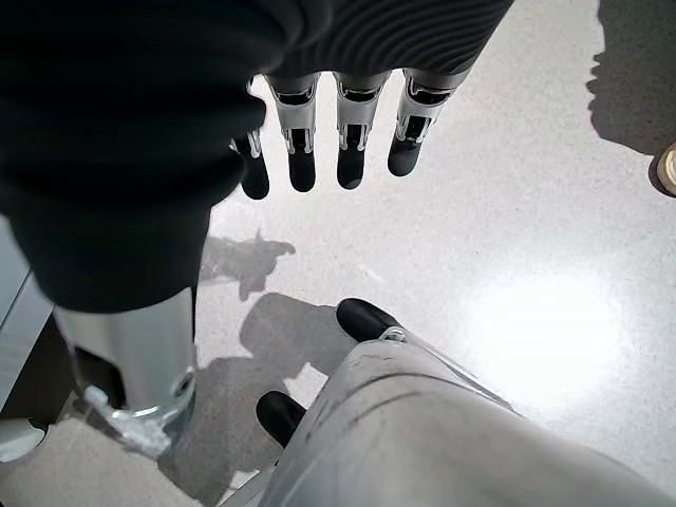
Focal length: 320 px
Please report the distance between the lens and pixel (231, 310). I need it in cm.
72.1 cm.
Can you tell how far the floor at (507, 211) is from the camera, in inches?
21.9 in.
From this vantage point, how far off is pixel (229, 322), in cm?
71.9 cm.
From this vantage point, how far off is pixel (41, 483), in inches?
30.4 in.
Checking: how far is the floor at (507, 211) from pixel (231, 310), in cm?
58.7 cm.
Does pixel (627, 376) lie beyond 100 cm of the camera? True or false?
False.
